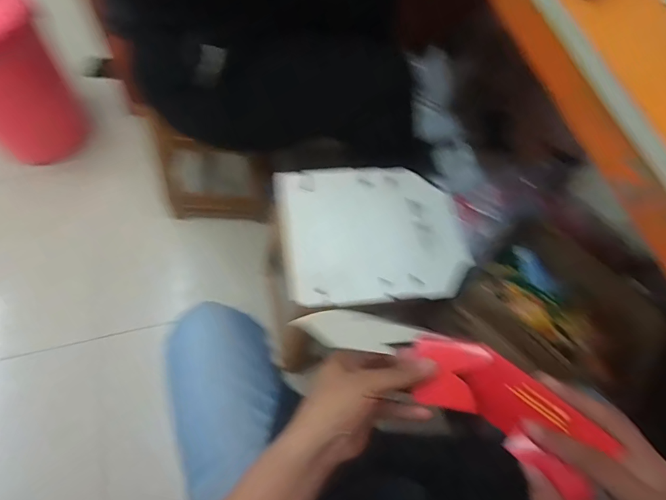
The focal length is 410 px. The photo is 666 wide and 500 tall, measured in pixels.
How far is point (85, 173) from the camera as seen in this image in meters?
1.508

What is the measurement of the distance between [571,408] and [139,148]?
1614 mm

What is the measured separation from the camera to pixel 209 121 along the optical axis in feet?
2.805

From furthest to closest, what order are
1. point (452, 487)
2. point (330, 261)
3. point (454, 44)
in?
1. point (454, 44)
2. point (330, 261)
3. point (452, 487)

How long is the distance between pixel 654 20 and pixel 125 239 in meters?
1.733

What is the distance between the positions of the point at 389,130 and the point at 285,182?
9.93 inches

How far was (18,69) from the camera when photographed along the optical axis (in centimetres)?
114.2

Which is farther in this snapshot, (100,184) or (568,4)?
(100,184)

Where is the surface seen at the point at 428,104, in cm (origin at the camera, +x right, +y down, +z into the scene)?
(28.9, -45.1, 129.6)

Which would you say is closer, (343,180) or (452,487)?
(452,487)

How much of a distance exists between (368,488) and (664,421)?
34.02 inches

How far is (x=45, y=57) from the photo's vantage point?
3.907ft

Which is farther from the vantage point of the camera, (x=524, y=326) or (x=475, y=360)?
(x=524, y=326)

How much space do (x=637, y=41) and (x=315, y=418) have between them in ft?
2.061

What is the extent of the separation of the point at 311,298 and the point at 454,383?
426 mm

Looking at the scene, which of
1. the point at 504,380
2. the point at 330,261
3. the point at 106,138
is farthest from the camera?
the point at 106,138

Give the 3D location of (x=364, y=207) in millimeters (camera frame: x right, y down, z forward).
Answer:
(65, -90, 883)

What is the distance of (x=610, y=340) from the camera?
3.113 ft

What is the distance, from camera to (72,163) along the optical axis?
1.467 m

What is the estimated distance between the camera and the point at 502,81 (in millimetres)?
1252

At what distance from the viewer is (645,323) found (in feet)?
3.080

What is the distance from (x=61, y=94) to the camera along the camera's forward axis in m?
1.291

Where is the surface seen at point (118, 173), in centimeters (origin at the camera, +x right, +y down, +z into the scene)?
(-86.0, -30.7, 156.0)
